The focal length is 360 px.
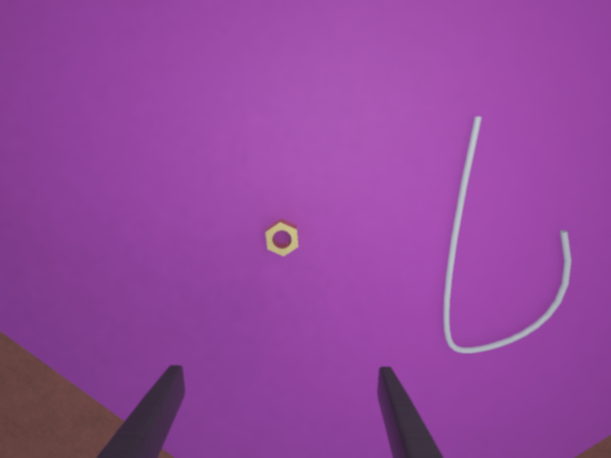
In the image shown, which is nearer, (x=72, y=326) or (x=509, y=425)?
(x=72, y=326)

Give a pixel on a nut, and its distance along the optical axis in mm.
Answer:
[278, 245], 385 mm

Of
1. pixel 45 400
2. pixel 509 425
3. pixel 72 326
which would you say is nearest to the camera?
pixel 72 326

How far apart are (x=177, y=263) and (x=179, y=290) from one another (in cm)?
3.2

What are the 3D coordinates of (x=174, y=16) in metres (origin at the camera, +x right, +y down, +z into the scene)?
(-0.120, -0.194, 0.332)

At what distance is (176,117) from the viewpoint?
0.36m

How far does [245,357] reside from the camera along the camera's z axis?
0.44 metres

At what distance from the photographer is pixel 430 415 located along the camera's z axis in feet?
1.52

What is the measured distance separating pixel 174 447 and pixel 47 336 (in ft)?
0.70

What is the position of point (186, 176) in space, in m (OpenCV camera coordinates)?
(-0.122, -0.054, 0.374)

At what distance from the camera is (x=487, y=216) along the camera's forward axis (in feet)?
1.27

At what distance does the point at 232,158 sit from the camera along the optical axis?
0.37m

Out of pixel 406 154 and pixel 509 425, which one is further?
pixel 509 425

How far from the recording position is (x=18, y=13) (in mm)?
331

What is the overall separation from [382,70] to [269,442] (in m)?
0.46

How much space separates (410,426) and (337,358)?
0.33 m

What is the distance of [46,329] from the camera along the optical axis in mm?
424

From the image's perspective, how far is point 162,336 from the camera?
427 millimetres
